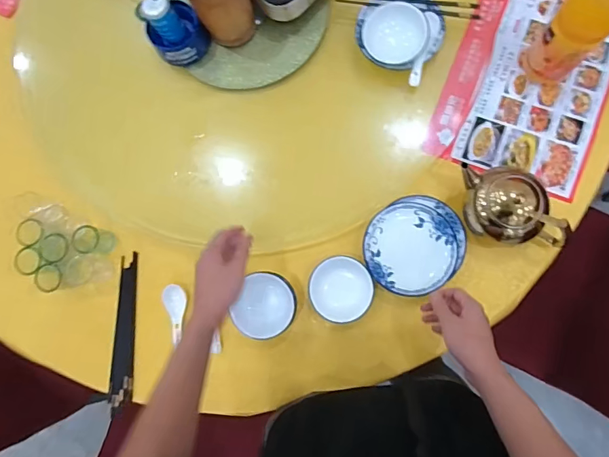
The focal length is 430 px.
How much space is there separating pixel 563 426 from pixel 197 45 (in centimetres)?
167.5

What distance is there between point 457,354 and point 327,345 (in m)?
0.28

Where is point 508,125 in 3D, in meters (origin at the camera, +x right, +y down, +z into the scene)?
(0.382, -0.191, 0.786)

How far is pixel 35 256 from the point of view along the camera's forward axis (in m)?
0.82

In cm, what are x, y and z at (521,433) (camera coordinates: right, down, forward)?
(24.4, 23.0, 48.5)

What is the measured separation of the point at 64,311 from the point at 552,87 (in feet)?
3.39

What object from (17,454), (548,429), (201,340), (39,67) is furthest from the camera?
(17,454)

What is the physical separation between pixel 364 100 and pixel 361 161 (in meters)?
0.12

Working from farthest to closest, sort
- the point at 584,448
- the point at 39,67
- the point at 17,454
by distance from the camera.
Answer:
the point at 17,454
the point at 584,448
the point at 39,67

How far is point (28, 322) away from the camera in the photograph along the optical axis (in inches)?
33.82

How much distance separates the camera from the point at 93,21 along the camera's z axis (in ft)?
2.97

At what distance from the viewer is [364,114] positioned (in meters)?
0.83

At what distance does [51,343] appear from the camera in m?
0.87

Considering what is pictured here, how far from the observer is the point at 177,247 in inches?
33.69

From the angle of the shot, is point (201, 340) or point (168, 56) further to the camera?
point (168, 56)

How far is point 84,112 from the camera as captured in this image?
89.4 cm

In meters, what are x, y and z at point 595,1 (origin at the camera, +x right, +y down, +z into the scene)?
(0.412, -0.320, 0.583)

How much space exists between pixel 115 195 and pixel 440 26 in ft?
2.29

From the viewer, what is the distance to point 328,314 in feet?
2.42

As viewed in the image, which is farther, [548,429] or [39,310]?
[39,310]

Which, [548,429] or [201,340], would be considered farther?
[201,340]

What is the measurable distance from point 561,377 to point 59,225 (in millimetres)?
1113

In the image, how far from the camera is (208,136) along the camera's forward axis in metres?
0.84
